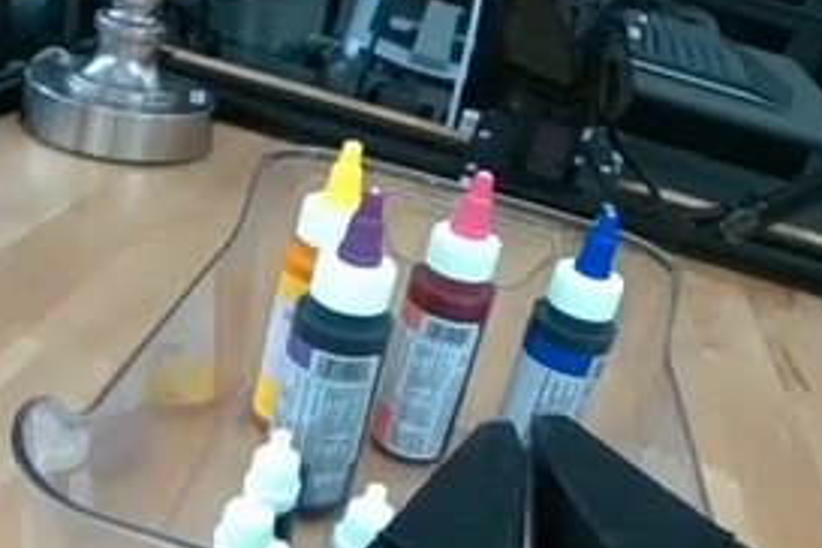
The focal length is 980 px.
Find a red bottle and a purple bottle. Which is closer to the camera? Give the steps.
Red bottle: at (453, 293), depth ≈ 37.7 cm
Purple bottle: at (341, 326), depth ≈ 33.3 cm
Depths: 33.3 < 37.7
Answer: purple bottle
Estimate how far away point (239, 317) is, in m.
0.41
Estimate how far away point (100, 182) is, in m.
0.59
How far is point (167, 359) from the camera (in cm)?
36.8
